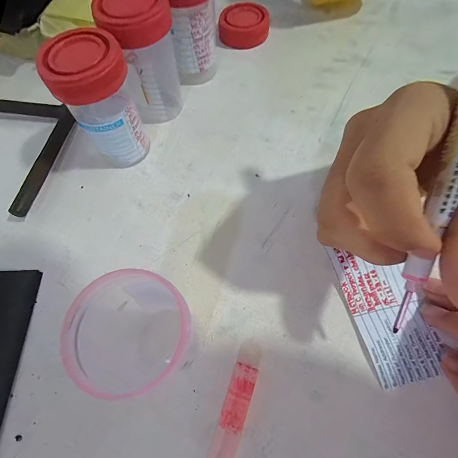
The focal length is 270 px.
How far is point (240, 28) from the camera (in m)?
0.222
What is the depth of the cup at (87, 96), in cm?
16.3
